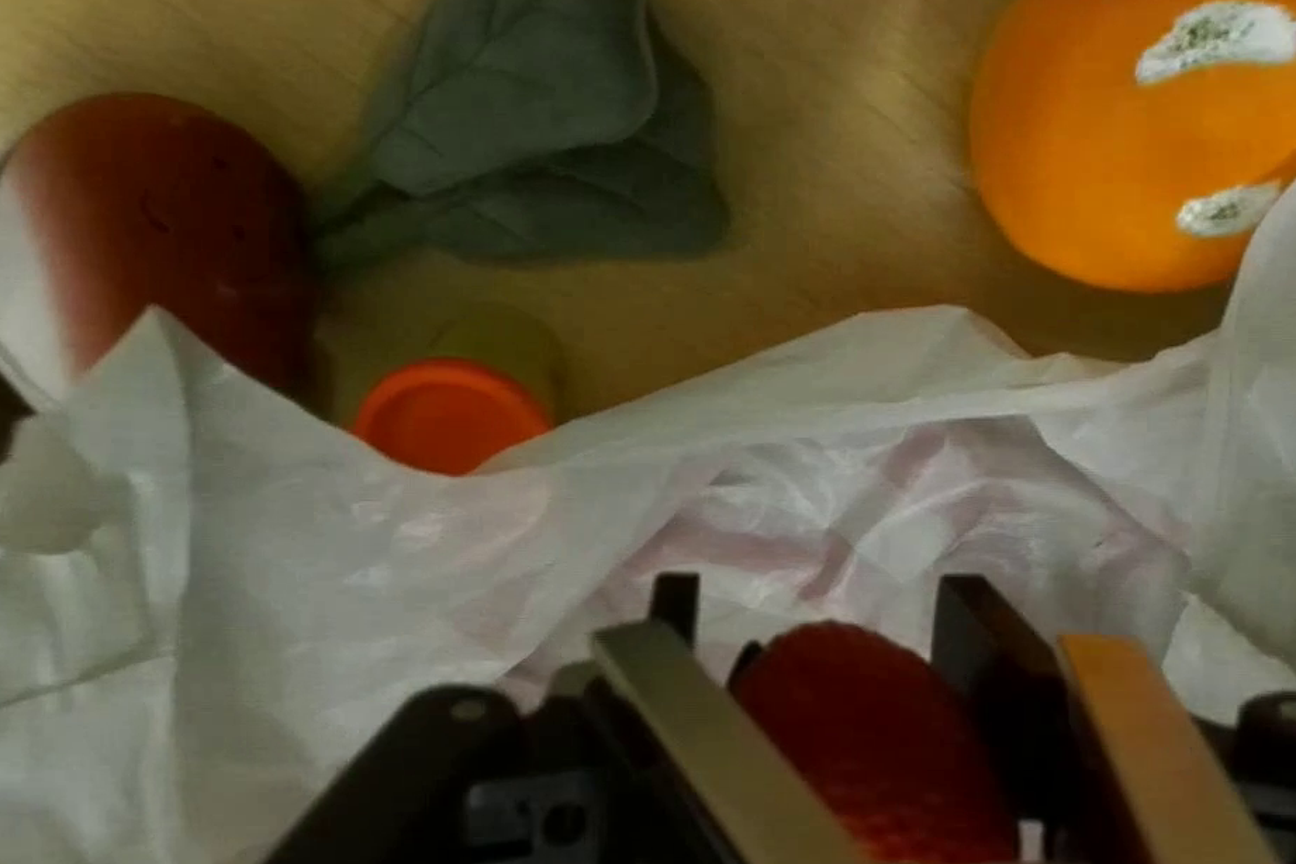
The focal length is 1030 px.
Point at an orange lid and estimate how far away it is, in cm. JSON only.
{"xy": [450, 413], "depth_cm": 24.6}
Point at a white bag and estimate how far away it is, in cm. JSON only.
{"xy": [38, 739], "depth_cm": 17.9}
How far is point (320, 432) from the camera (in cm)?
21.9
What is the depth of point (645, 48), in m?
0.21
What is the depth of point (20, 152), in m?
0.23
